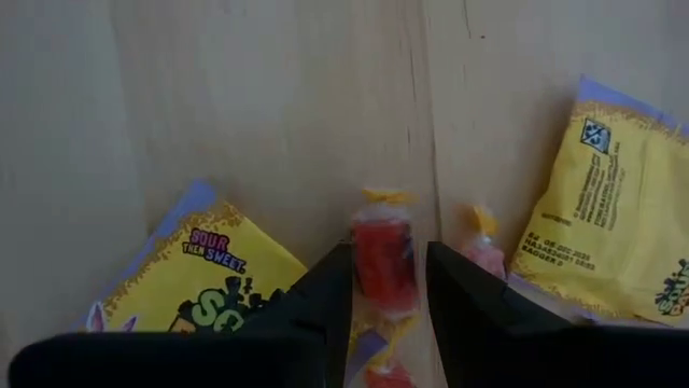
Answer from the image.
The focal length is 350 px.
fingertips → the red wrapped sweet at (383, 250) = 0.2cm
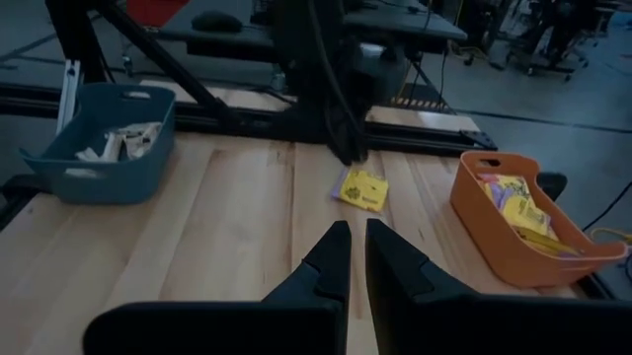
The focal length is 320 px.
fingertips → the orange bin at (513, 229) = 34.4cm
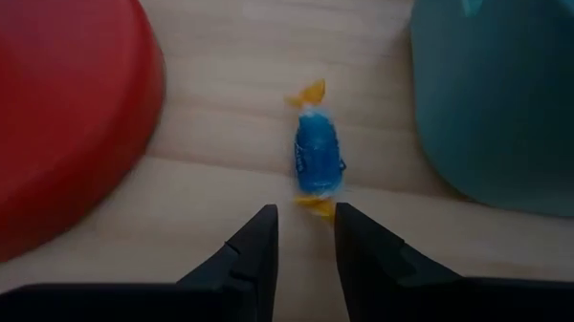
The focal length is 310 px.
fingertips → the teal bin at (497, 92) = 6.9cm
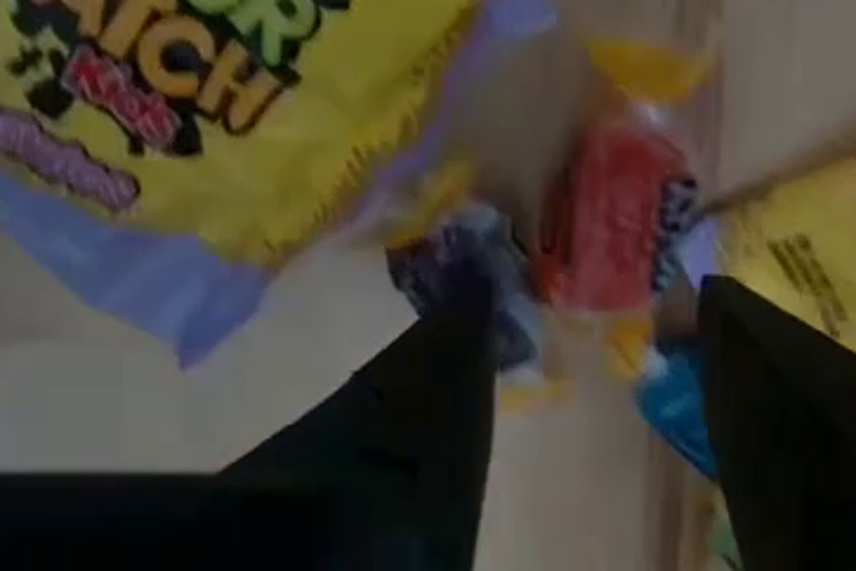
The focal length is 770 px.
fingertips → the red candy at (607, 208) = 1.4cm
